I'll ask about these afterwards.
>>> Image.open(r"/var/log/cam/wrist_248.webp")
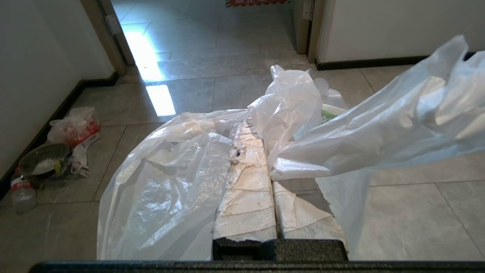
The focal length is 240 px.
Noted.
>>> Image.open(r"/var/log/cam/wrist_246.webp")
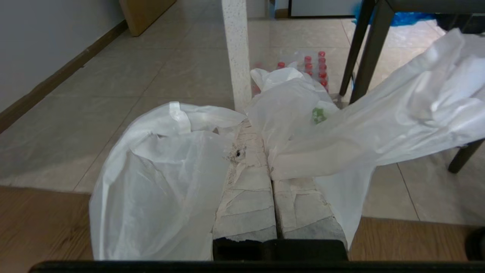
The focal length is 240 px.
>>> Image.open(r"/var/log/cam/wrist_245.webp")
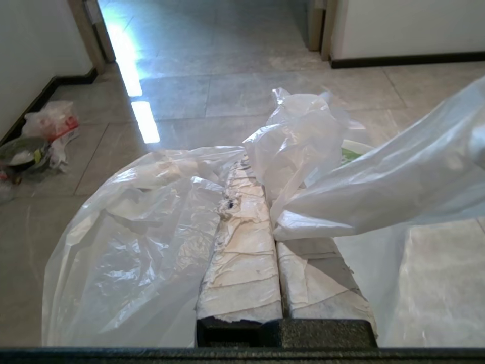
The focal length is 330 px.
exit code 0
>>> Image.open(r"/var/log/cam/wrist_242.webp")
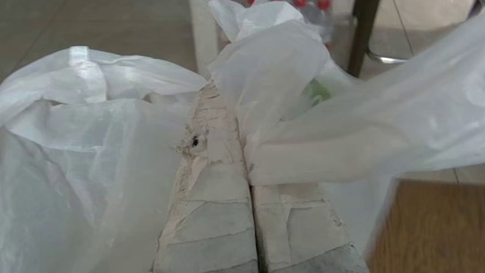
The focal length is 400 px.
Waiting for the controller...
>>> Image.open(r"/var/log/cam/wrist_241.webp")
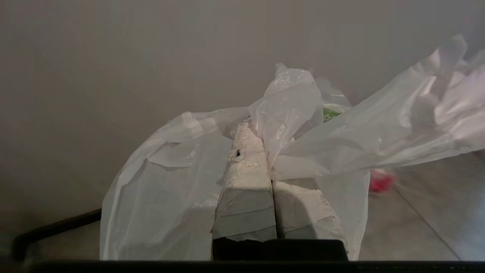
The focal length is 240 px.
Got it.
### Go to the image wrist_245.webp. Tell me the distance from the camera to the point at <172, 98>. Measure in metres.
About 1.47 m

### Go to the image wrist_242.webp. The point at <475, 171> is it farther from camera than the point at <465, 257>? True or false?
True

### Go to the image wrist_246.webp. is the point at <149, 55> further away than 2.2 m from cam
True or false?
False

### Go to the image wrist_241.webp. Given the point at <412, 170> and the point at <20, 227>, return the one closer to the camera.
The point at <20, 227>

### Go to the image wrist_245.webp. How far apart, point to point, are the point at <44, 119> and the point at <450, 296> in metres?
About 1.41 m

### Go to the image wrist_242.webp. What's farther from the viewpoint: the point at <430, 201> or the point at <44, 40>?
The point at <44, 40>

